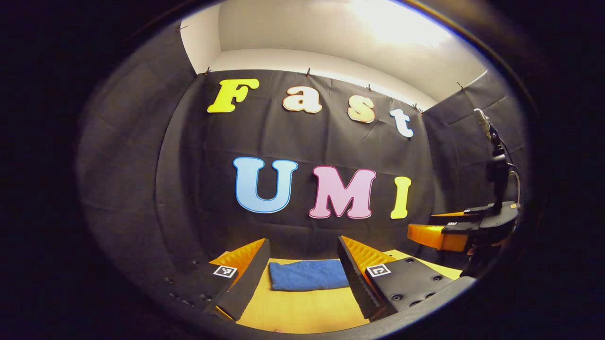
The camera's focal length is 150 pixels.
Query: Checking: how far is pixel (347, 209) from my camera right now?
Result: Around 76.9cm
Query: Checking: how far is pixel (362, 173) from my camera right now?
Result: Around 78.5cm
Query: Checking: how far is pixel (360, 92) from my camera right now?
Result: Around 88.0cm
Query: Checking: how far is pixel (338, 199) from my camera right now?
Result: Around 76.6cm
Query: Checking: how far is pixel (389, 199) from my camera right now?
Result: Around 79.8cm
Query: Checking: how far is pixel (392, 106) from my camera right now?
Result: Around 88.6cm
